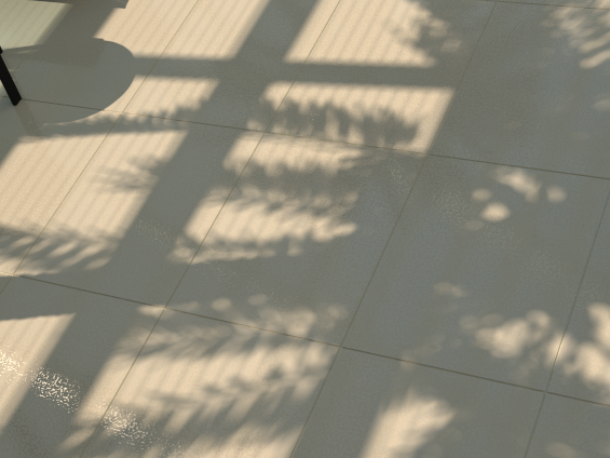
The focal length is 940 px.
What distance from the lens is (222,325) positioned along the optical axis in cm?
398

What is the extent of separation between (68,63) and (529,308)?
3.03 metres

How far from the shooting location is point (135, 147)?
192 inches

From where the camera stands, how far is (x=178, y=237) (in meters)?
4.39

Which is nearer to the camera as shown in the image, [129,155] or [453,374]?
[453,374]

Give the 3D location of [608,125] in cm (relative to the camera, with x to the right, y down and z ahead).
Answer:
(134, -44, 444)

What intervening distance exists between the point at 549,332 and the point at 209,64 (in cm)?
246

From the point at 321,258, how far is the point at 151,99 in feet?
4.99

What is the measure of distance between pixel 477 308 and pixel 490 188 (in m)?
0.67

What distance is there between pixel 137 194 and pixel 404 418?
1.84m

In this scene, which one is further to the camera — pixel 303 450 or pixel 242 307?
pixel 242 307

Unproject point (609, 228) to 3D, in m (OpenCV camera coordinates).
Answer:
(1.25, 0.01, 4.02)

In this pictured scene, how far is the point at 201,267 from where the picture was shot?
4.24m

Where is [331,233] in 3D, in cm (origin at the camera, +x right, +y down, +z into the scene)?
(12, 3, 425)

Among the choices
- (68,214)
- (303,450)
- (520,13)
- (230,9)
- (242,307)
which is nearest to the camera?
(303,450)

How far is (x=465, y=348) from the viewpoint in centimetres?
371

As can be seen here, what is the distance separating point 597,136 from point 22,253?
8.78 feet

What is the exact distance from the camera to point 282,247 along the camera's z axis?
424cm

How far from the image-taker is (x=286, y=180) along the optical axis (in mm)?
4533

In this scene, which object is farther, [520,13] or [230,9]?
[230,9]

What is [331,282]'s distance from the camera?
405 cm

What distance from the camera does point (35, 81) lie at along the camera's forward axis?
213 inches

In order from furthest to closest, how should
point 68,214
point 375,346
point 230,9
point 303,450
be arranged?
point 230,9 > point 68,214 > point 375,346 > point 303,450
